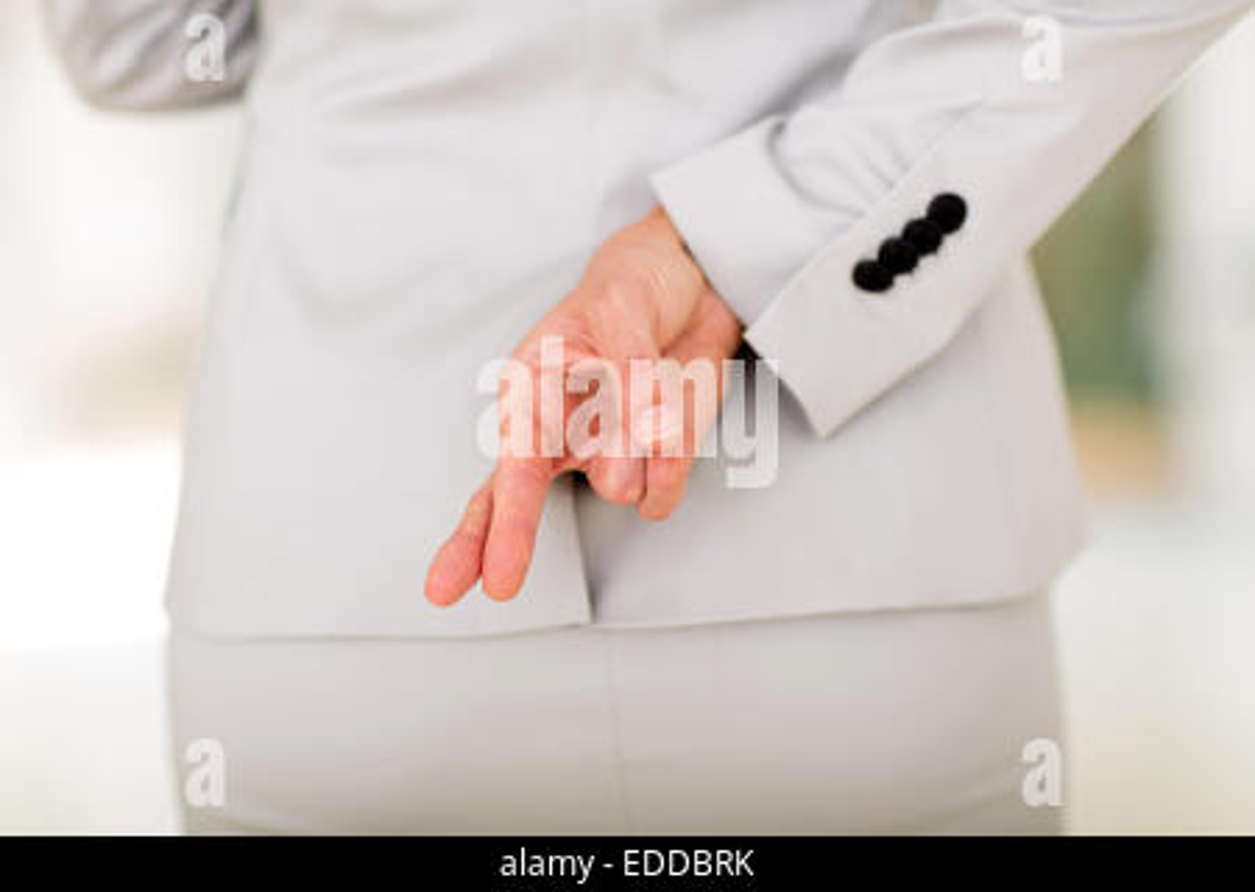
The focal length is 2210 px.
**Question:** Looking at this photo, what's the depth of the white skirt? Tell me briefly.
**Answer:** Looks like 92.2 centimeters.

